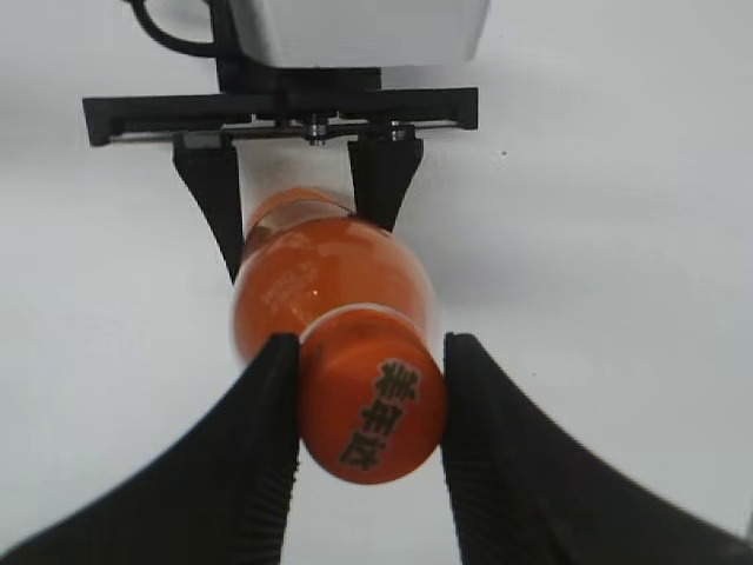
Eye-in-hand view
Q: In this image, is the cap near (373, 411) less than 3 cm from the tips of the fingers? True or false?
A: true
